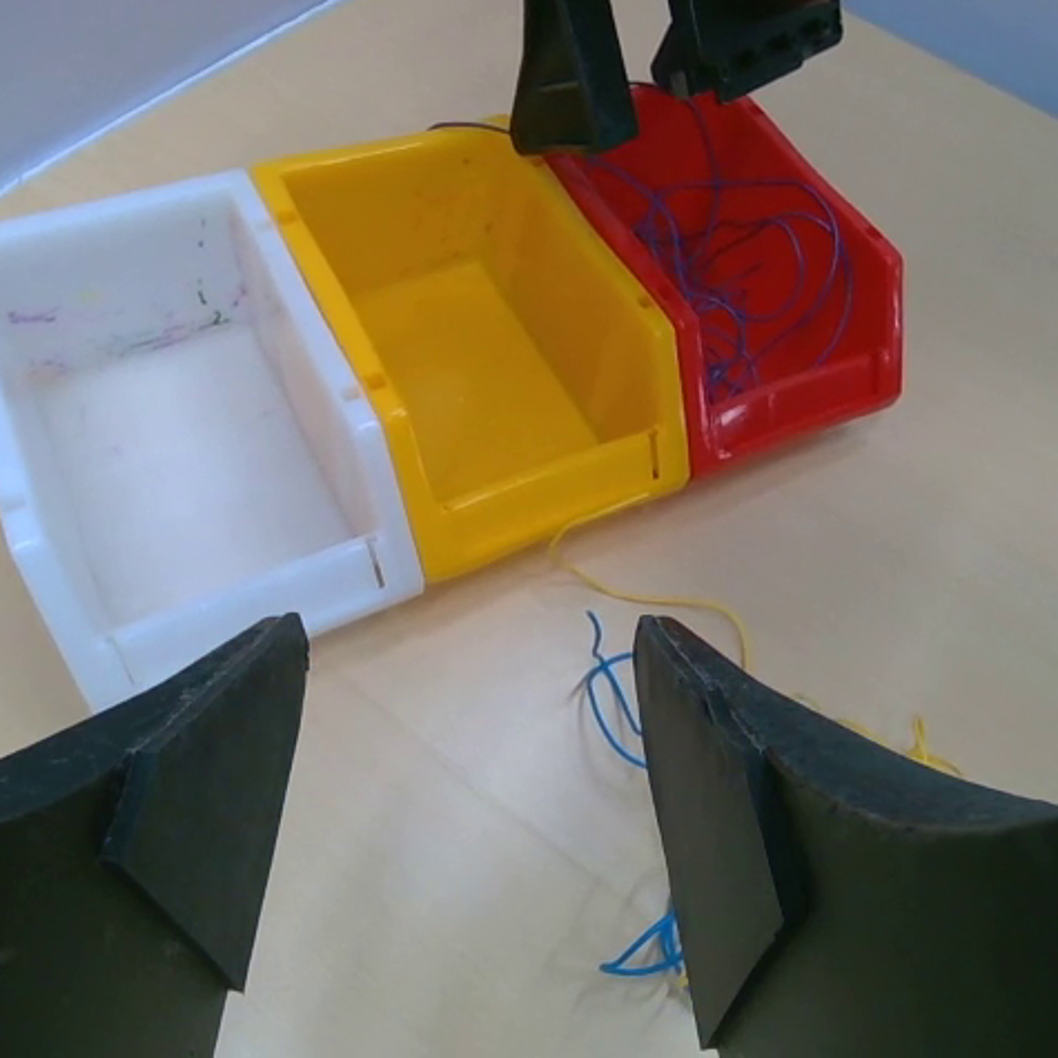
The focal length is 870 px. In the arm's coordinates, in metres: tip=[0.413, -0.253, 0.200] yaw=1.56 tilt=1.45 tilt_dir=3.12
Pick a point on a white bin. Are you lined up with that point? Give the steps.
White bin: pixel (181, 435)
Where the gripper would land, going straight down: (436, 862)
Offset right in the image ≈ -0.116 m
Offset up in the image ≈ 0.171 m
Image right, in the arm's axes = (cos(yaw), sin(yaw)) = (cos(1.56), sin(1.56)) = (0.011, 1.000)
Image up, in the arm's axes = (-sin(yaw), cos(yaw)) = (-1.000, 0.011)
Move = offset right × image right + offset up × image up = -0.116 × (0.011, 1.000) + 0.171 × (-1.000, 0.011) = (-0.172, -0.114) m
Target = tip + move = (0.413, -0.253) + (-0.172, -0.114) = (0.241, -0.367) m
Distance to move = √((-0.172)² + (-0.114)²) = 0.206 m
Lined up (within 0.02 m)? 0.206 ≥ 0.02, so no
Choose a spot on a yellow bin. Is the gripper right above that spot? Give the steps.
Yellow bin: pixel (508, 350)
Where the gripper would land, going straight down: (436, 862)
Offset right in the image ≈ 0.026 m
Offset up in the image ≈ 0.232 m
Image right, in the arm's axes = (cos(yaw), sin(yaw)) = (cos(1.56), sin(1.56)) = (0.011, 1.000)
Image up, in the arm's axes = (-sin(yaw), cos(yaw)) = (-1.000, 0.011)
Move = offset right × image right + offset up × image up = 0.026 × (0.011, 1.000) + 0.232 × (-1.000, 0.011) = (-0.232, 0.029) m
Target = tip + move = (0.413, -0.253) + (-0.232, 0.029) = (0.181, -0.224) m
Distance to move = √((-0.232)² + 0.029²) = 0.234 m
Lined up (within 0.02 m)? 0.234 ≥ 0.02, so no
